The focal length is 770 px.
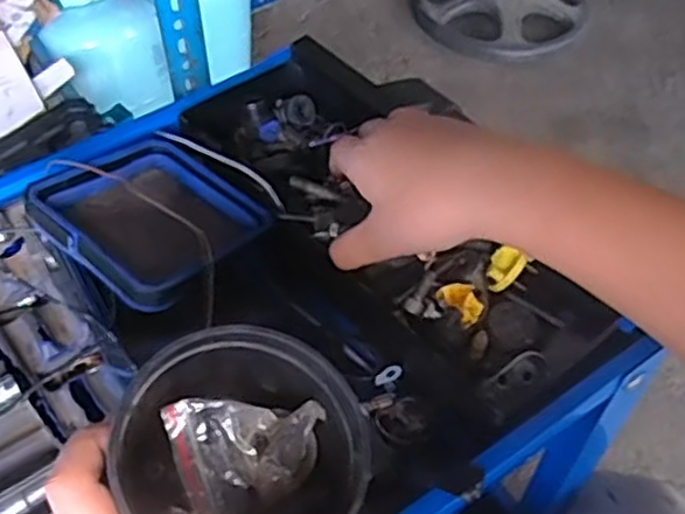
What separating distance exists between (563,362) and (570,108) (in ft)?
4.516

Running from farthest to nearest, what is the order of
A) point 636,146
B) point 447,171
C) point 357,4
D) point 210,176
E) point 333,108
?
point 357,4
point 636,146
point 333,108
point 210,176
point 447,171

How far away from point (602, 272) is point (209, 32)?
1266 mm

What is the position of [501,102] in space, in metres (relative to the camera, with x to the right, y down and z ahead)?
(0.323, -0.315, 1.598)

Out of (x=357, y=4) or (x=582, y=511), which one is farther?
(x=357, y=4)

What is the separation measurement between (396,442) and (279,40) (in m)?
1.421

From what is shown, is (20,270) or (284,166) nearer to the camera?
(20,270)

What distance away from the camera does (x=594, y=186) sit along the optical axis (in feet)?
1.126

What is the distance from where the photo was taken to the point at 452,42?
1.695m

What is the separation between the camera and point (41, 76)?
3.748ft

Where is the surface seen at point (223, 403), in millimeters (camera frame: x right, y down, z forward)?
(-55, 68, 350)

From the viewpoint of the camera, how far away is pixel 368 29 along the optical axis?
1.742 meters

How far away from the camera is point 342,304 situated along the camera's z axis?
47.1 cm

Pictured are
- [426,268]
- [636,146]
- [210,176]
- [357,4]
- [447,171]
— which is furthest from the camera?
[357,4]

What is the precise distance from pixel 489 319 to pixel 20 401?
269mm

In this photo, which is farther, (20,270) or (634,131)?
(634,131)

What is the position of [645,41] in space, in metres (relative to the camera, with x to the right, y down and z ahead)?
(0.713, -0.505, 1.862)

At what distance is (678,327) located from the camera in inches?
13.07

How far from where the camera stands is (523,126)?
5.234ft

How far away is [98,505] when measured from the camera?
0.281 metres

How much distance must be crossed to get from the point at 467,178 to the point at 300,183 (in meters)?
0.145

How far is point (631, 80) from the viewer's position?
1.704 m

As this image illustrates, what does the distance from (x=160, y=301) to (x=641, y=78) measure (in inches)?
60.08
